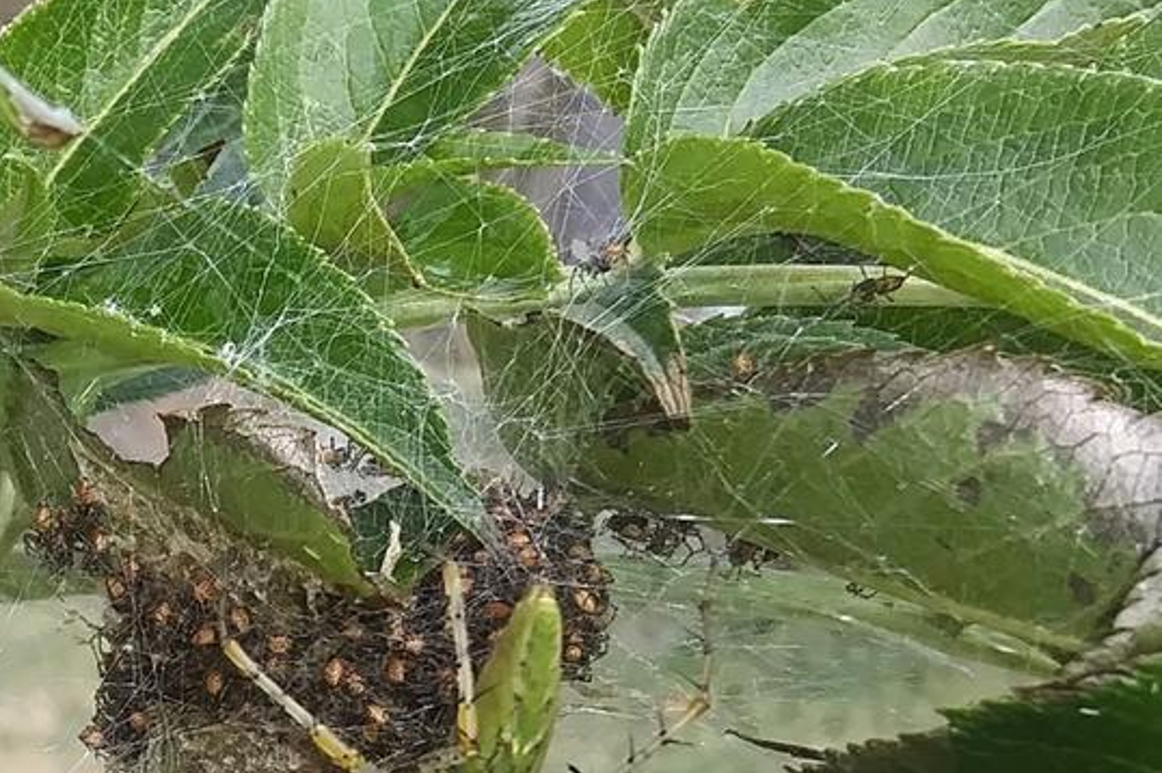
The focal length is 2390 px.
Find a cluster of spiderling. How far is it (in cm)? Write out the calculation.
Location: (314, 635)
Edges: (98, 648), (612, 614)
Size in pixels = sqrt((612 - 98)**2 + (648 - 614)**2) = 515 px
Real size ~ 3.4 cm
Distance = focal length * real size / size in pixels = 2390 * 3.4 / 515 = 15.8 cm
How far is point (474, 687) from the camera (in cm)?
16.5
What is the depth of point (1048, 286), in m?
0.136
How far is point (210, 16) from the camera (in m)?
0.150
